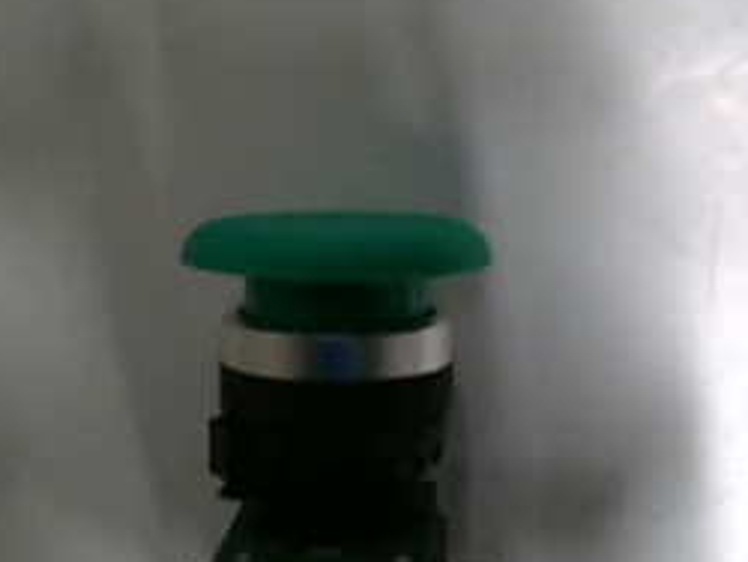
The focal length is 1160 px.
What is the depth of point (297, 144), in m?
0.168
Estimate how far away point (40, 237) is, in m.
0.172
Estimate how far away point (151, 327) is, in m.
0.172
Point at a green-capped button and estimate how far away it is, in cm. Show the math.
Location: (324, 270)
Endpoints: (336, 213), (336, 330)
Size in the image = 330 − 213 = 117 px
True size ≈ 1.4 cm
Distance from the camera = focal length × true size ÷ size in the image = 1160 × 1.4 ÷ 117 = 13.9 cm
